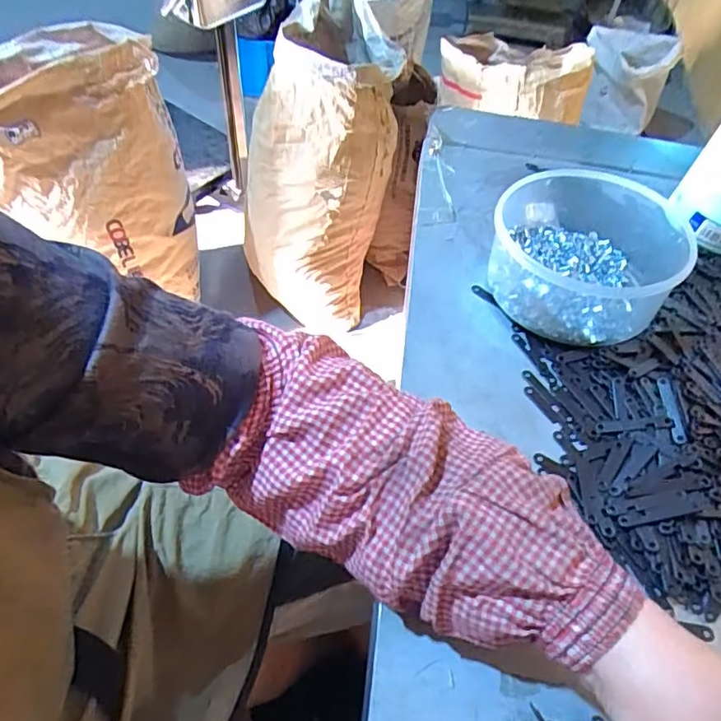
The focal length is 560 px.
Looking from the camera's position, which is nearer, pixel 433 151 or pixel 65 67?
pixel 433 151

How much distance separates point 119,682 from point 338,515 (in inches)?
10.35

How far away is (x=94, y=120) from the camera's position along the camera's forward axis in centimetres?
96.7

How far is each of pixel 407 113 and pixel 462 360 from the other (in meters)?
1.204

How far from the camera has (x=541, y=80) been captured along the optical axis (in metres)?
1.132

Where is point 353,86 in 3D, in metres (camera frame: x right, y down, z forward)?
(-0.013, -0.500, 1.023)

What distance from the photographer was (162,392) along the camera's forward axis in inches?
10.68

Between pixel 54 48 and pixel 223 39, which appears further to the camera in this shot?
pixel 223 39

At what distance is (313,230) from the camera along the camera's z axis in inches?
49.75

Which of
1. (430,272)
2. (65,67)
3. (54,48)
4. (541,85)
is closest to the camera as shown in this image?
(430,272)

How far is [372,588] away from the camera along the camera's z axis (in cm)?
29.8

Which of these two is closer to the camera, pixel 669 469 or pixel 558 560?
pixel 558 560

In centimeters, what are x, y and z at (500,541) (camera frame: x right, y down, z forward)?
(6.4, 8.3, 25.8)

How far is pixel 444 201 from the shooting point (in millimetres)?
543

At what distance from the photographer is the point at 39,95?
35.76 inches

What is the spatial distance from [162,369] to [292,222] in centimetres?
102.6

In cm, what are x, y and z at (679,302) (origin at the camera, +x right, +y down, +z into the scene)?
(27.3, -5.0, 48.1)

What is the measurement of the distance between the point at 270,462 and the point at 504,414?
0.612 feet

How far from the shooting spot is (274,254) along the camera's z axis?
4.377ft

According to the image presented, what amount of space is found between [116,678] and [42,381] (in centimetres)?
29.7

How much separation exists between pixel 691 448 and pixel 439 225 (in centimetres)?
28.0

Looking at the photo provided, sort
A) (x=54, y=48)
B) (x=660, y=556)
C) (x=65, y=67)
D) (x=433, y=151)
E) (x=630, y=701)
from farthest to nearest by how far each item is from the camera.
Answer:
(x=54, y=48) > (x=65, y=67) > (x=433, y=151) > (x=660, y=556) > (x=630, y=701)

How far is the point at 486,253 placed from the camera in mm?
518
